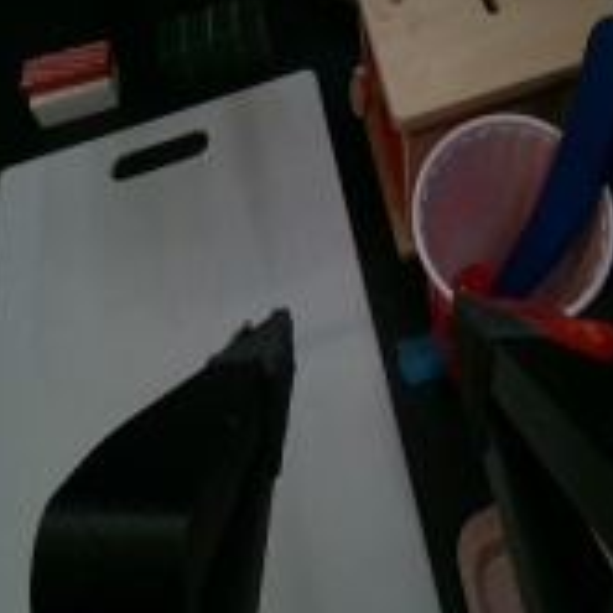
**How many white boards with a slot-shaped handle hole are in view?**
One

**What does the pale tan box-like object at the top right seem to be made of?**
Wood

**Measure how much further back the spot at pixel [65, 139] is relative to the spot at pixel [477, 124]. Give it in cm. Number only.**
20.1

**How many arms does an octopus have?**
Eight

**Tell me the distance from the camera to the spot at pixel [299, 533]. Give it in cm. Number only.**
34.2

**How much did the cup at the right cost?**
The photo can't tell

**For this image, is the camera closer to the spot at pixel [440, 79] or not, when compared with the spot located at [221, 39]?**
Yes

